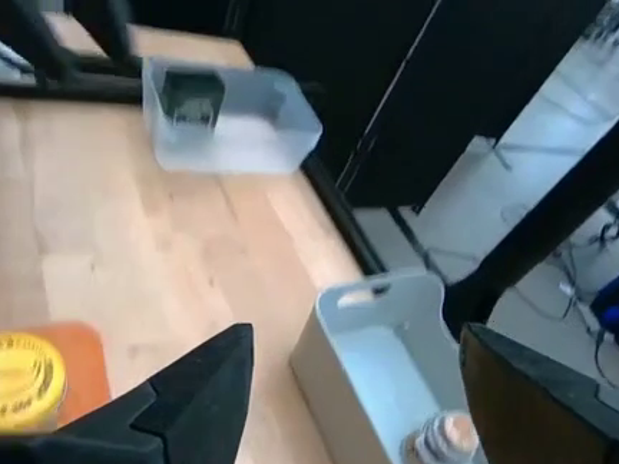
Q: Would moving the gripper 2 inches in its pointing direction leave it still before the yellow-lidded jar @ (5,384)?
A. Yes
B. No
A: A
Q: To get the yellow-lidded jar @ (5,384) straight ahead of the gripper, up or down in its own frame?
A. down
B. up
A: A
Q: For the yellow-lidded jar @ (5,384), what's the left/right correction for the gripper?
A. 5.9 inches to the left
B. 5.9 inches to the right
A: A
